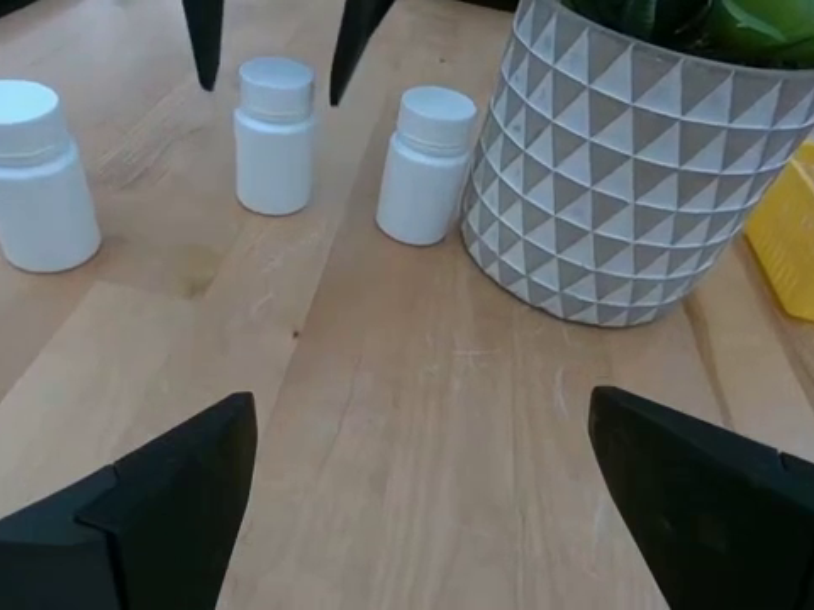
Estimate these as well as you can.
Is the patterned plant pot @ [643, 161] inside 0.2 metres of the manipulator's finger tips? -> yep
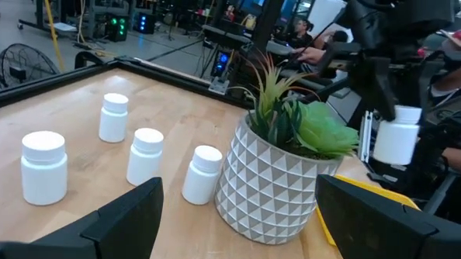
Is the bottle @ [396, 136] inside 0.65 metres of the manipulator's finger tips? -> yep
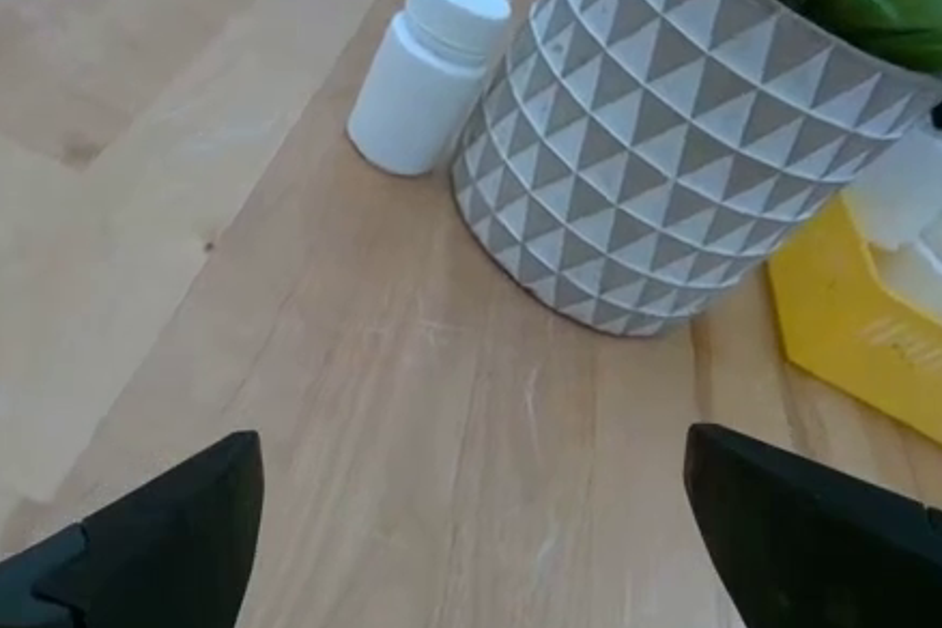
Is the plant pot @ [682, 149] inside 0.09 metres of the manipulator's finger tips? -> nope
